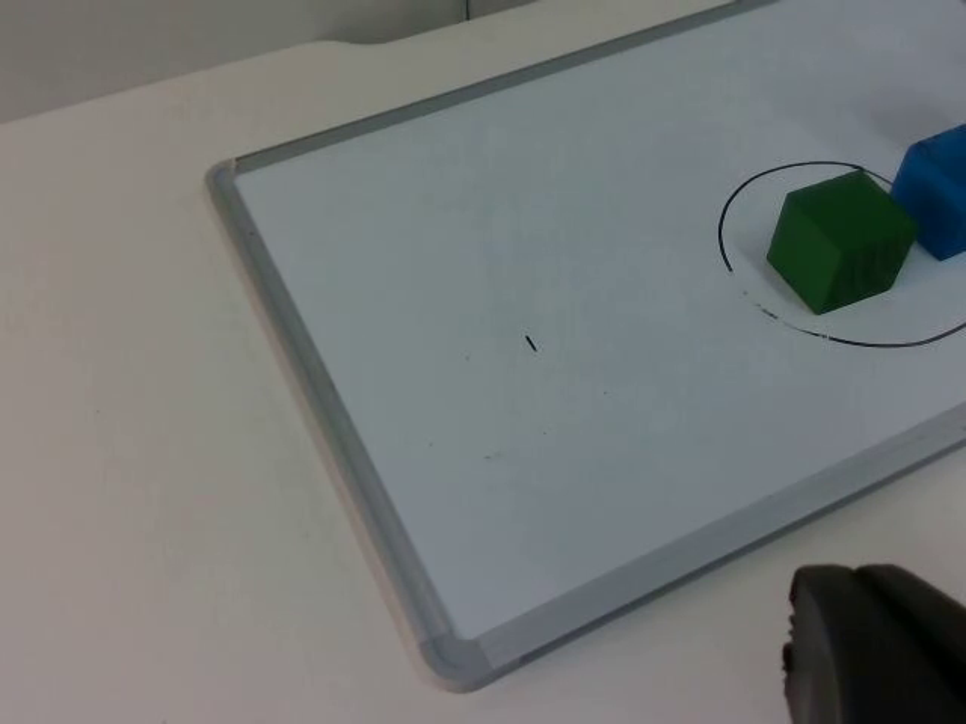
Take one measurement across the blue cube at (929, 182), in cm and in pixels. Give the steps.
Actual size: about 6.1 cm
Edge pixels: (929, 139), (929, 251)
Apparent size = 251 - 139 = 112 px
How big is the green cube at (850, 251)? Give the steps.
Actual size: about 7.5 cm
Edge pixels: (794, 192), (886, 290)
Apparent size = sqrt((886 - 794)^2 + (290 - 192)^2) = 134 px
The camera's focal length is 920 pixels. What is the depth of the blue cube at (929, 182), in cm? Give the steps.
Distance from the camera = focal length * actual size / apparent size = 920 * 6.1 / 112 = 50.1 cm
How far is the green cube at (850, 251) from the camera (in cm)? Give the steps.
Distance from the camera = focal length * actual size / apparent size = 920 * 7.5 / 134 = 51.5 cm
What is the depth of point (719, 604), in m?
0.406
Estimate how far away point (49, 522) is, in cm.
44.7
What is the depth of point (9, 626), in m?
0.412
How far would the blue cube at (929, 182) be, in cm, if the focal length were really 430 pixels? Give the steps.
Distance from the camera = focal length * actual size / apparent size = 430 * 6.1 / 112 = 23.4 cm
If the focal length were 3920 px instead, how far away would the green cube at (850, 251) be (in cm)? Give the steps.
Distance from the camera = focal length * actual size / apparent size = 3920 * 7.5 / 134 = 219.4 cm
